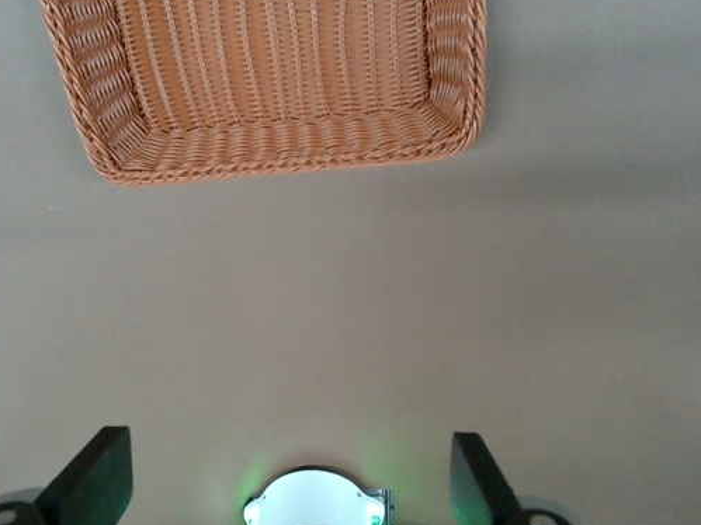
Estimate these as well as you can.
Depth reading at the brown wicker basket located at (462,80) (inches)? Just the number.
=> 18.2
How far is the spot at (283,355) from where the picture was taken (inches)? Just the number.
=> 24.9
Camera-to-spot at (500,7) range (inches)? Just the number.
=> 18.9
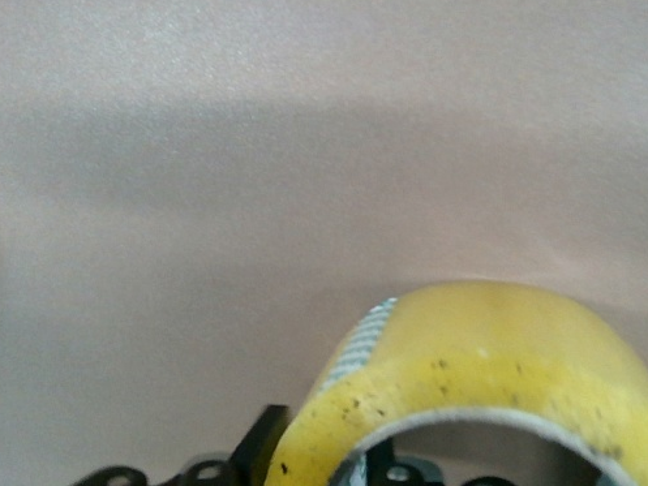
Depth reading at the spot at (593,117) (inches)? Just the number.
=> 5.0
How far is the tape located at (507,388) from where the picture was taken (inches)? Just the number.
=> 3.8
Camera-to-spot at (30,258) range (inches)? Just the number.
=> 7.7
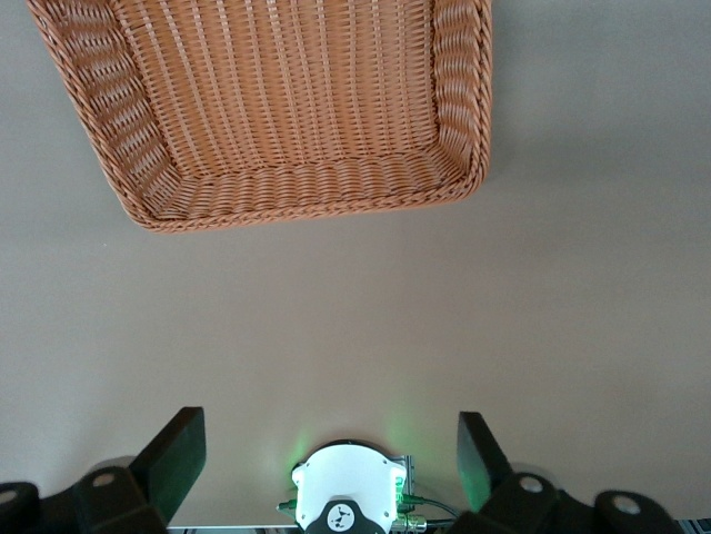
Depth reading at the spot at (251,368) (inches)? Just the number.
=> 23.6
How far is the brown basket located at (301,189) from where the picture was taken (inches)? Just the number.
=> 16.6
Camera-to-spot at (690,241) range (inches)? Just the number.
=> 19.0
